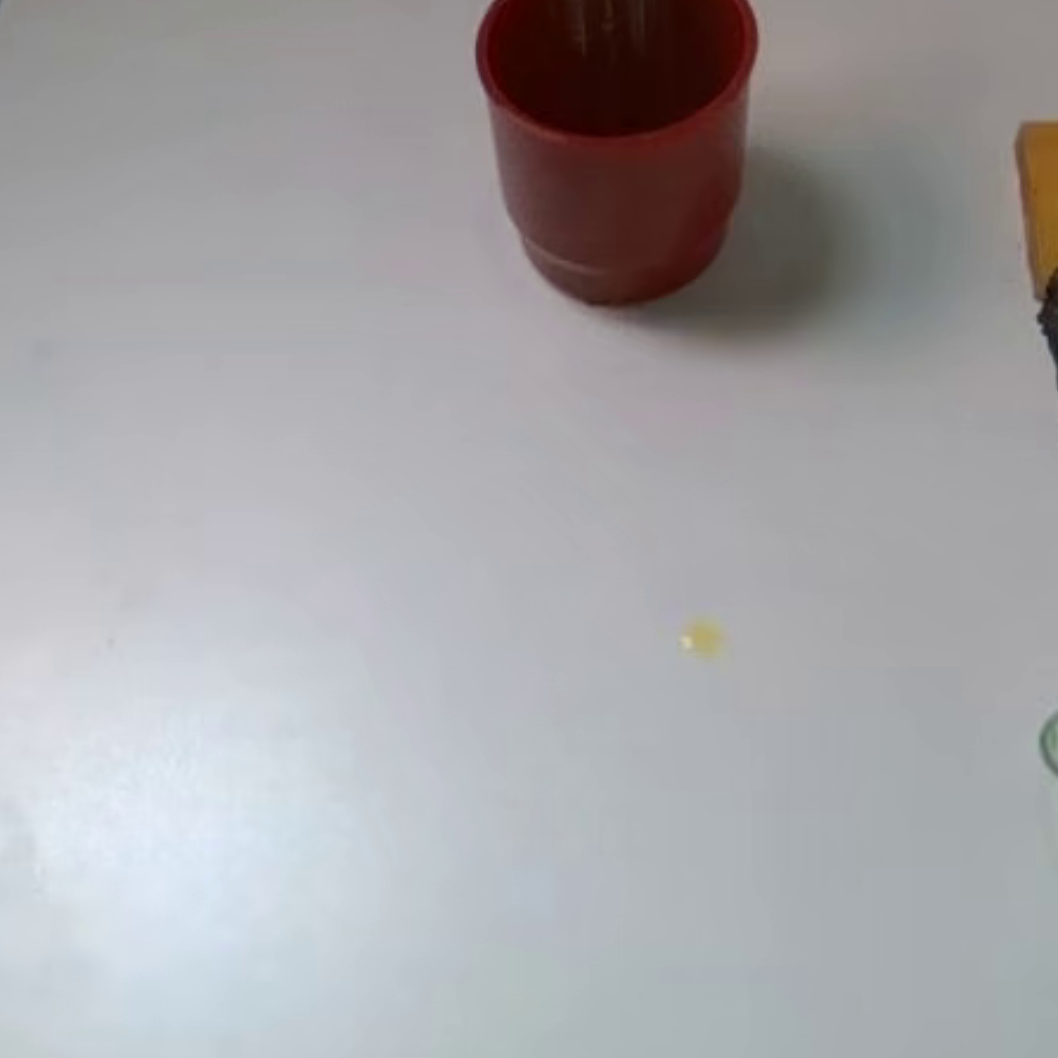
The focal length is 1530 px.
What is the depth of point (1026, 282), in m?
0.488
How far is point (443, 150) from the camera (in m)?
0.563
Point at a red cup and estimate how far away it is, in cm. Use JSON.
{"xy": [602, 185], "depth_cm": 44.8}
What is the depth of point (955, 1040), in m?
0.374
